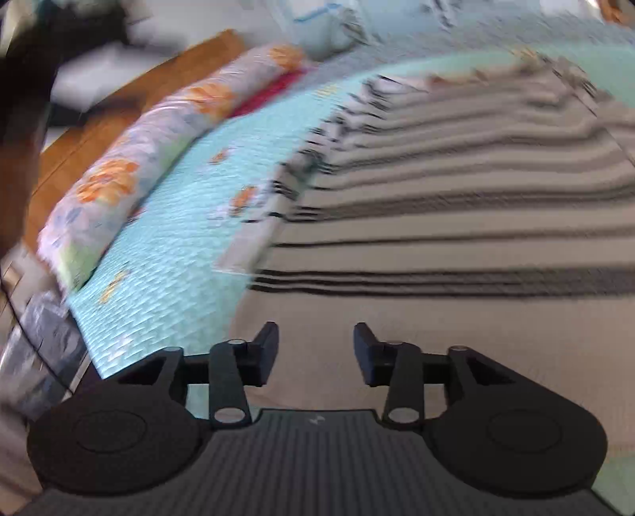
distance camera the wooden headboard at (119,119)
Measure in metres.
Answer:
1.034 m
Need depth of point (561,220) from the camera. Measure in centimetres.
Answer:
15.3 cm
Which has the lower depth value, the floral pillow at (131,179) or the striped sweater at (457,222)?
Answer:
the striped sweater
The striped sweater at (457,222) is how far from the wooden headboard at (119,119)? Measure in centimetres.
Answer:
146.6 cm
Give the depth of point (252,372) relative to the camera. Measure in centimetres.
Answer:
9.2 cm
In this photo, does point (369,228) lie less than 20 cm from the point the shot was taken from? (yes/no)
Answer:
no
